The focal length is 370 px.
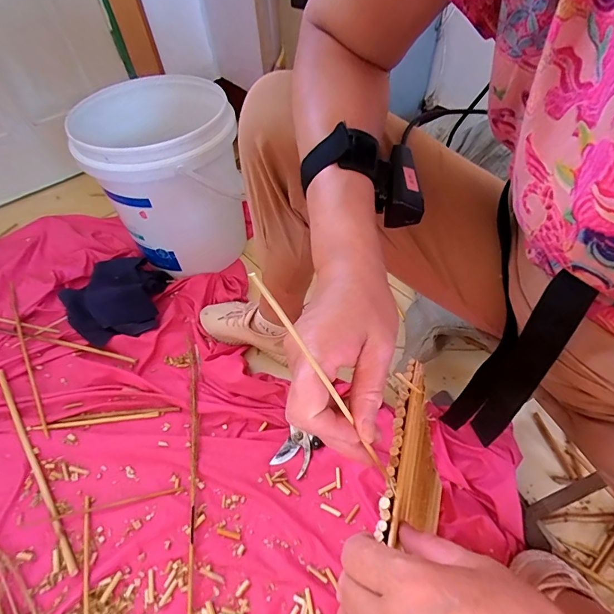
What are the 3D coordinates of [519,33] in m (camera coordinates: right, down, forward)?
(0.118, -0.152, 0.209)

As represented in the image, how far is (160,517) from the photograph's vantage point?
1.829 feet

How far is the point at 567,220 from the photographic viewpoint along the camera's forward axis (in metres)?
0.213

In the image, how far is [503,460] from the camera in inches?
21.55

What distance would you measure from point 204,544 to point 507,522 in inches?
16.81

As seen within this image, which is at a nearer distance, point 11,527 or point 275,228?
point 275,228

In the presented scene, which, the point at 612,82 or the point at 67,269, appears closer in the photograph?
the point at 612,82

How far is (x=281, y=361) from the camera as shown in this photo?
70.3cm

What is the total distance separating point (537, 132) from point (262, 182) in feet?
0.898

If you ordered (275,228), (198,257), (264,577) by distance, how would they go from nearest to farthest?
(275,228) → (264,577) → (198,257)

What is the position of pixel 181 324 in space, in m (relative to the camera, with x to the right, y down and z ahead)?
(-0.255, 0.035, 0.756)

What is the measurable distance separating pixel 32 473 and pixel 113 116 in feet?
2.099

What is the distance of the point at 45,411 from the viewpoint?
657mm

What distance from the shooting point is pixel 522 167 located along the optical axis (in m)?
0.235

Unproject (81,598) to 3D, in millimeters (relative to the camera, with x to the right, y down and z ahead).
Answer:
(-303, 391, 500)

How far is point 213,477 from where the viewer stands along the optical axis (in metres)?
0.584

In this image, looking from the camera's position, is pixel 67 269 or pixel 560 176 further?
pixel 67 269

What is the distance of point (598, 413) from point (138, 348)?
69.3 cm

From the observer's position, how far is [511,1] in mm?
201

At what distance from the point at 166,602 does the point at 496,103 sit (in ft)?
2.179

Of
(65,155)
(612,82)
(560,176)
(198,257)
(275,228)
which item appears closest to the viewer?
(612,82)

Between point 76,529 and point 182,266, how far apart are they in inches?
19.20

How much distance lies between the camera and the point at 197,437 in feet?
2.033
